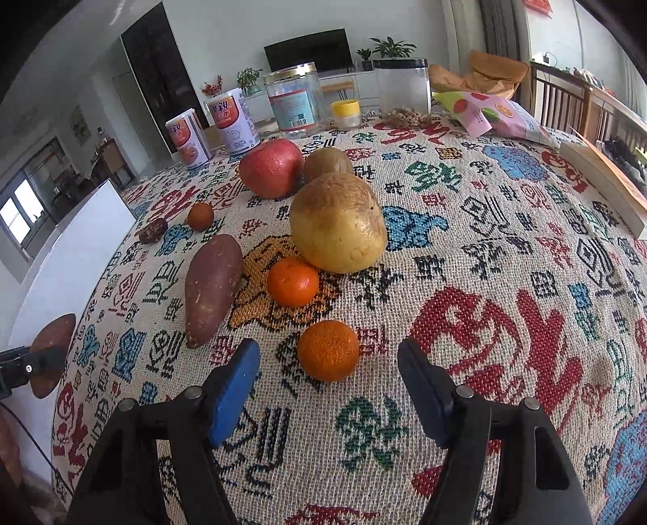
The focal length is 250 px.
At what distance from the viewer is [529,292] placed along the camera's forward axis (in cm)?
12.6

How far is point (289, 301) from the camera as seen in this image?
149 mm

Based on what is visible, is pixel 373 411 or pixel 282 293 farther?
pixel 282 293

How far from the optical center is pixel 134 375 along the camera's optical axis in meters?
0.150

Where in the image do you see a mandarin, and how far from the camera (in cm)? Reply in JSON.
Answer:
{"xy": [328, 350], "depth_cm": 11.6}

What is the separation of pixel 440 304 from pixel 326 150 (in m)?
0.165

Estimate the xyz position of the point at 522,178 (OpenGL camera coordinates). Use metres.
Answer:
(0.216, 0.110, -0.195)

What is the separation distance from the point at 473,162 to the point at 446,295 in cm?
19.5

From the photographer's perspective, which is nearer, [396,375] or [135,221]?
[396,375]

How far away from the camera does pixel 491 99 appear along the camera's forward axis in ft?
0.818

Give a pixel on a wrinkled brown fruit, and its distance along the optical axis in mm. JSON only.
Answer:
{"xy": [153, 231], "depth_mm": 250}

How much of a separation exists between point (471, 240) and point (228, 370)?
0.177 meters

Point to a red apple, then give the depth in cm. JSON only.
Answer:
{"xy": [272, 169], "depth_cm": 21.6}

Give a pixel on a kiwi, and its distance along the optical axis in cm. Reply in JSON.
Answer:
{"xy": [328, 164], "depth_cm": 20.5}

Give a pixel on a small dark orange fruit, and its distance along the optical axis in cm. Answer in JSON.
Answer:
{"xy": [200, 217], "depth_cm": 23.2}

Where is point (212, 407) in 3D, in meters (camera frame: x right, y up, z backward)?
(-0.037, -0.042, -0.067)

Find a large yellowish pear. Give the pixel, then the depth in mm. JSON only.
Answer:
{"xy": [339, 224], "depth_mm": 125}

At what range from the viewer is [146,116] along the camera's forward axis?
2.442 meters

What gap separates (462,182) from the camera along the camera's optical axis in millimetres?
208

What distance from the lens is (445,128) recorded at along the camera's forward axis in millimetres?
298

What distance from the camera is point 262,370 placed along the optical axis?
0.137 m

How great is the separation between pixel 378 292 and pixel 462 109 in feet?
1.070

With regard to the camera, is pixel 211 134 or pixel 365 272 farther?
pixel 211 134
